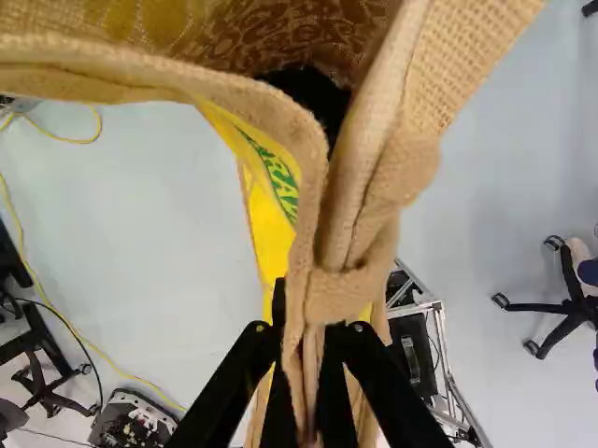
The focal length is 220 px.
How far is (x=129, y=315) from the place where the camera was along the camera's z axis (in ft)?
4.366

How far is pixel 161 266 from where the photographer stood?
4.086 ft

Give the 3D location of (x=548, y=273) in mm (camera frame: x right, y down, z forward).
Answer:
(1247, 215, 1125)

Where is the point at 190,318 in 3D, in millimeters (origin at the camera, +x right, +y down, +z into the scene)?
(-680, 506, 1313)

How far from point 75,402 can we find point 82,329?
602 mm

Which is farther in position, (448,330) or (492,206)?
(448,330)

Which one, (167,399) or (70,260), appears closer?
(70,260)

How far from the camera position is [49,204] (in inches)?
47.18

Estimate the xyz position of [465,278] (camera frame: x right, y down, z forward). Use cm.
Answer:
(83.1, 24.0, 116.1)

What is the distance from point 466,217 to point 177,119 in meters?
1.471

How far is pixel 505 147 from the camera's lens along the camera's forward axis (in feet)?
3.296

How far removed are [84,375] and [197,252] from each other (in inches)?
49.99

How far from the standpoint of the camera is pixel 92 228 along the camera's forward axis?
1.215 m

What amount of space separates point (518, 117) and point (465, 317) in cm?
100.9

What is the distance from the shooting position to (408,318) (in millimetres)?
666

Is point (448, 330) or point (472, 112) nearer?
point (472, 112)

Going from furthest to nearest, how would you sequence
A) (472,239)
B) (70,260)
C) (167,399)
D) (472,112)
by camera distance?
(167,399) → (70,260) → (472,239) → (472,112)

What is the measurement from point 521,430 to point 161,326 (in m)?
2.361

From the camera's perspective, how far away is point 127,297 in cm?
130.3

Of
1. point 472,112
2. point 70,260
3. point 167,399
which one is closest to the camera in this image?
point 472,112

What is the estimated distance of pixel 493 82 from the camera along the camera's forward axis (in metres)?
0.946

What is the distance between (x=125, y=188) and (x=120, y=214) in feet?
0.486

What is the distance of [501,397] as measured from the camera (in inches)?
51.44
